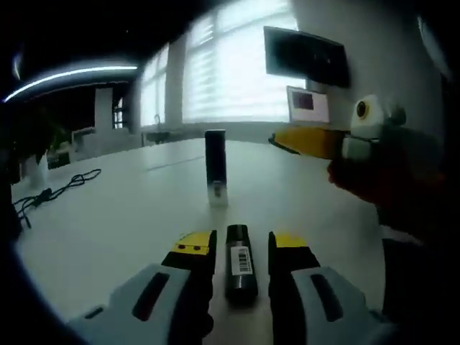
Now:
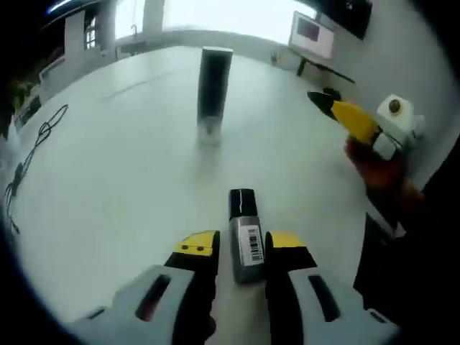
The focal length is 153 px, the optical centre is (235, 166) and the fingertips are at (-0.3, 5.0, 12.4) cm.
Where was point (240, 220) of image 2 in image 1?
[232, 244]
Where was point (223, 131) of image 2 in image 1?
[229, 193]
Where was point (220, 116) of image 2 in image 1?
[223, 180]
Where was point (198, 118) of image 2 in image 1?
[207, 185]
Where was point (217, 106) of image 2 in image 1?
[220, 172]
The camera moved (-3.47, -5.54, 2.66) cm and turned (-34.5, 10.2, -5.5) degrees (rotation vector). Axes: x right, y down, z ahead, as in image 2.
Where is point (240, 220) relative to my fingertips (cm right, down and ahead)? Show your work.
Same point in image 1: (232, 244)
Lens distortion: too large to triangulate
Depth ≈ 12.2 cm
Right of the camera ≈ 0.5 cm
Down from the camera ≈ 4.5 cm
From the fingertips = (right, down, depth) - fingertips = (0.5, 4.5, 12.2) - (-0.3, 5.0, 12.4) = (0.8, -0.5, -0.2) cm
Is that point where the fingertips would close? yes
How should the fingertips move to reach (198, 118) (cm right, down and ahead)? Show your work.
Same point in image 1: (207, 185)
Lens distortion: too large to triangulate
Depth ≈ 16.4 cm
Right of the camera ≈ -4.2 cm
Down from the camera ≈ -5.5 cm
From the fingertips = (right, down, depth) - fingertips = (-4.2, -5.5, 16.4) - (-0.3, 5.0, 12.4) = (-3.9, -10.5, 4.0) cm
Is that point where the fingertips would close? no
